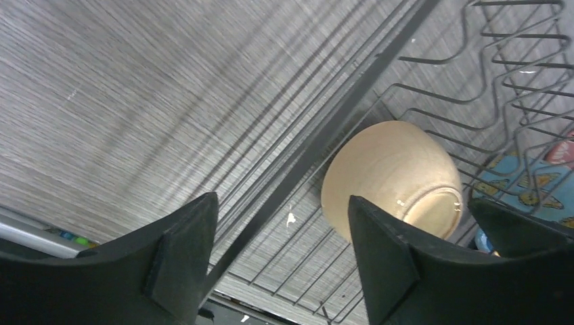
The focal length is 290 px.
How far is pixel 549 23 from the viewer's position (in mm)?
290

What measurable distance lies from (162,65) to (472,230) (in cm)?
40.9

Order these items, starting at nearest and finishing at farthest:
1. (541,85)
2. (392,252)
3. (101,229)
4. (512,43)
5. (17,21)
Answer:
1. (392,252)
2. (17,21)
3. (101,229)
4. (512,43)
5. (541,85)

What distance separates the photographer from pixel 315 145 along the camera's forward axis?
0.829 feet

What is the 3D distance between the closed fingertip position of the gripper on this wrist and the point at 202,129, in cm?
9.8

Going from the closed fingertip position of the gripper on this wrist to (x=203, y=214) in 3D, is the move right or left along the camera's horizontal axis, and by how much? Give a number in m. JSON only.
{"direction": "left", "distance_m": 0.031}

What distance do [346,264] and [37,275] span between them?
31.4cm

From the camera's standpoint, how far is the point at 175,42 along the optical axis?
0.615 ft

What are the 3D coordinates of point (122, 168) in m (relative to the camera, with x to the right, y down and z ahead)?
(-0.117, 0.004, 0.207)

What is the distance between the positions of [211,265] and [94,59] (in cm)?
18.5

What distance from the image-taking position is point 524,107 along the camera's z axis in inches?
12.82

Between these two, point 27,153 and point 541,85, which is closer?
point 27,153

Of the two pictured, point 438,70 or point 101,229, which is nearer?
point 101,229

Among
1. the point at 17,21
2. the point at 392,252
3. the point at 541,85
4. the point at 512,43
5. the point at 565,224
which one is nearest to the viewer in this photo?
the point at 392,252

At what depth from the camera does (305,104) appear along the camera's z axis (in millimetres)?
235

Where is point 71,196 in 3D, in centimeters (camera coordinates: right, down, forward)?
(-15.1, 2.3, 20.2)

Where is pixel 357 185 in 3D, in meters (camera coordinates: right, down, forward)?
(0.050, 0.016, 0.208)

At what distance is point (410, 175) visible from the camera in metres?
0.199

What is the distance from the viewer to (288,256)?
0.955 feet

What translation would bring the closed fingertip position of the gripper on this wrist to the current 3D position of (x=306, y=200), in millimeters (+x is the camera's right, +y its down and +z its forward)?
(21, 16, 123)

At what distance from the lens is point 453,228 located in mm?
221

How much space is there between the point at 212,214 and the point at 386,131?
146 millimetres

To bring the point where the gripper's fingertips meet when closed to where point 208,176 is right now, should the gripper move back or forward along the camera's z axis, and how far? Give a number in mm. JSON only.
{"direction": "forward", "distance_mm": 81}

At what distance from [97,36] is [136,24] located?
23mm

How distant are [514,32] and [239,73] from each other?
10.63 inches

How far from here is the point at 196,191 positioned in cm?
23.2

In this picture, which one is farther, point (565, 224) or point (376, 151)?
point (565, 224)
